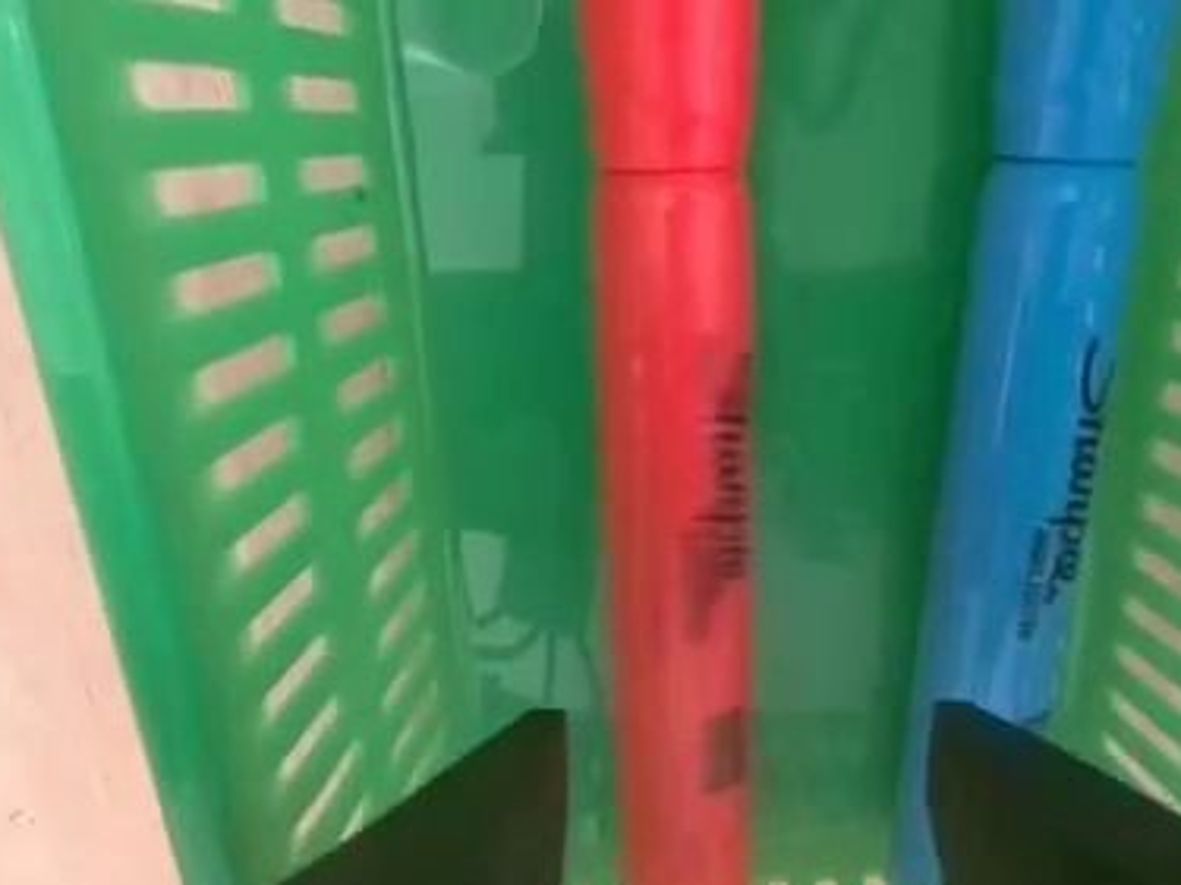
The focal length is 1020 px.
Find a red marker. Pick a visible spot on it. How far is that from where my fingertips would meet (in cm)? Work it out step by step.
Where the fingertips would meet: at (755, 748), depth ≈ 10.9 cm
Red marker: at (669, 48), depth ≈ 8.8 cm
Ahead = object depth - fingertip depth = 8.8 - 10.9 = -2.1 cm
Right of the fingertips ≈ -0.9 cm
Down from the fingertips ≈ -6.4 cm
Total distance = √(ahead² + right² + down²) = √((-2.1)² + (-0.9)² + (-6.4)²) = 6.8 cm
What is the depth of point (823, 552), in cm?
13.3
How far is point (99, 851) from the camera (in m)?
0.15
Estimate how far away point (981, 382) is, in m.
0.11
